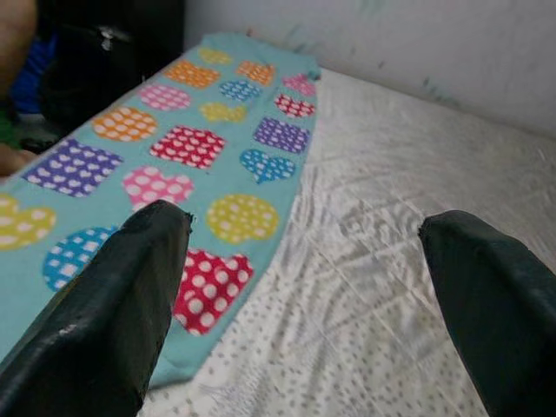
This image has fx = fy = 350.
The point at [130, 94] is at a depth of 88.4 cm.
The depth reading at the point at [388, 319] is 55.7 cm.
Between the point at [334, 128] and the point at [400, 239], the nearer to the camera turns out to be the point at [400, 239].
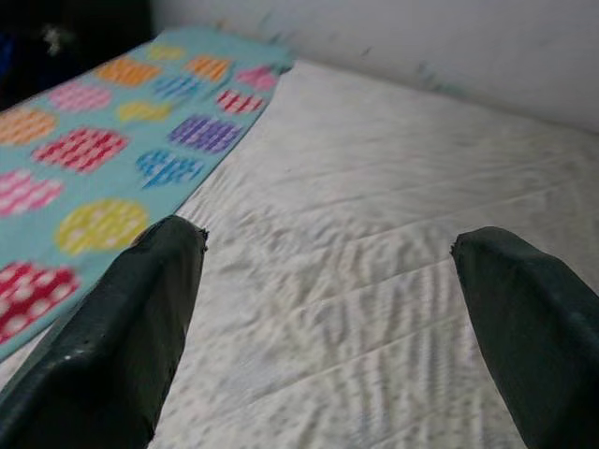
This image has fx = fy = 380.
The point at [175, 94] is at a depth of 96.3 cm.
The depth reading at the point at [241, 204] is 69.8 cm.
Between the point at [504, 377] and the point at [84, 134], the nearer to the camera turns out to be the point at [504, 377].
